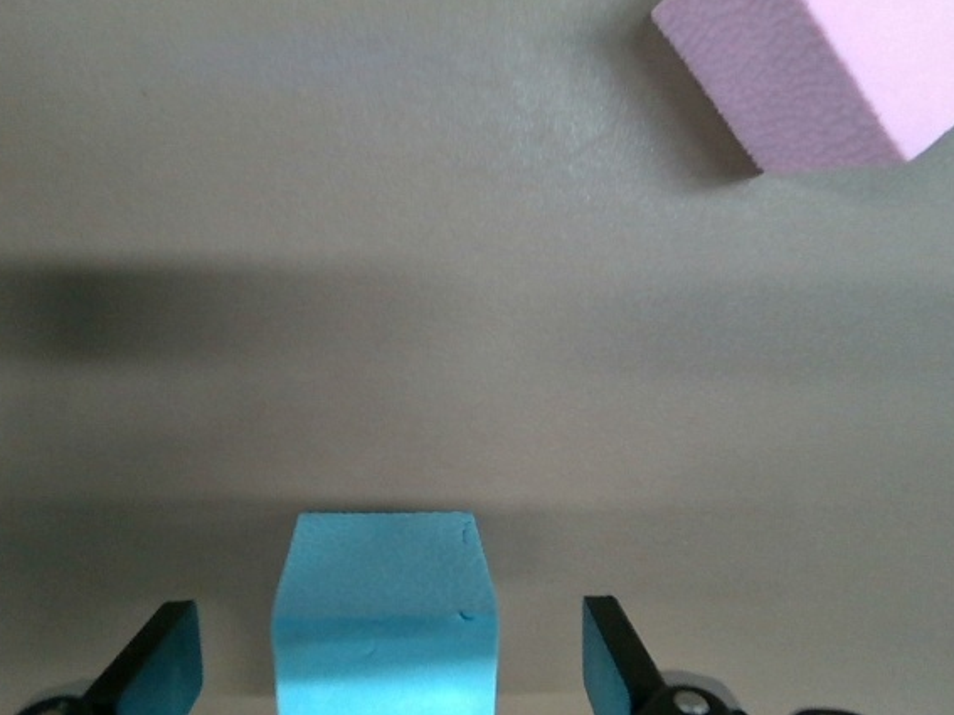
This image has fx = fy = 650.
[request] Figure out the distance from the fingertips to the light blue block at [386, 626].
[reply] 0.008 m.
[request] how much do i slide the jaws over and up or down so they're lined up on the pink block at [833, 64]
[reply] 0.092 m right, then 0.125 m up.
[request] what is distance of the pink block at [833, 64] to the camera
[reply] 0.131 m.
